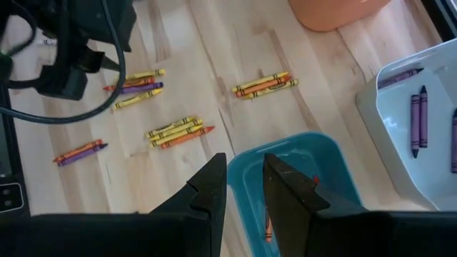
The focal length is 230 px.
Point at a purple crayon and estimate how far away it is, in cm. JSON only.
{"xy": [415, 98], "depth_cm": 33.6}
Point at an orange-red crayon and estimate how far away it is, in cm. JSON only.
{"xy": [283, 79], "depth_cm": 36.6}
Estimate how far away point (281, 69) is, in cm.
37.4
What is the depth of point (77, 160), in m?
0.39
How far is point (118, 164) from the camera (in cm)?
38.5
